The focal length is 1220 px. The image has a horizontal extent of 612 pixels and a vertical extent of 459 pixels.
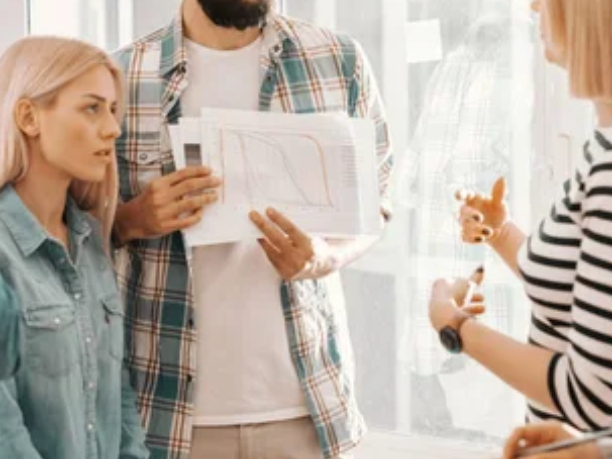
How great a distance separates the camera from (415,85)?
2550 millimetres

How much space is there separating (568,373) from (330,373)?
0.74 m

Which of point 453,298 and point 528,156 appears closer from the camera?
point 453,298

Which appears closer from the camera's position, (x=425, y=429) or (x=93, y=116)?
(x=93, y=116)

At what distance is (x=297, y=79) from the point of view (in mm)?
2205

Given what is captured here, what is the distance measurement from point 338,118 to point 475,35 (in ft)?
1.54

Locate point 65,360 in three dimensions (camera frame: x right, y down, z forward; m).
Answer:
(-0.37, 0.20, 1.84)

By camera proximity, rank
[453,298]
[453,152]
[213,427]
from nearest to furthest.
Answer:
[453,298] < [213,427] < [453,152]

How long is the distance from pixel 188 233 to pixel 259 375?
29 centimetres

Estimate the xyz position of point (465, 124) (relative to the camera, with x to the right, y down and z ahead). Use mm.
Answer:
(321, -213, 2492)

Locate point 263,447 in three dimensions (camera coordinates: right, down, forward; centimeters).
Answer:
(-7, 37, 211)

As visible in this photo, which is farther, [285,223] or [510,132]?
[510,132]

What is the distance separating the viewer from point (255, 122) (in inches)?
81.4

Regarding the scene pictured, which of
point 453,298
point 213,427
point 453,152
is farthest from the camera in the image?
point 453,152

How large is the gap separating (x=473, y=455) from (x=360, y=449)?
26cm

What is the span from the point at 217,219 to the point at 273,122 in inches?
7.6

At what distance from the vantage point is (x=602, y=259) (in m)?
1.44

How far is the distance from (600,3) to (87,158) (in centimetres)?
83

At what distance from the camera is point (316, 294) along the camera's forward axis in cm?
221

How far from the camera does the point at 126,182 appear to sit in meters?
2.15

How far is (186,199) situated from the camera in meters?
2.03

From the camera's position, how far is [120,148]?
7.05ft

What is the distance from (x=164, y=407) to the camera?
209cm
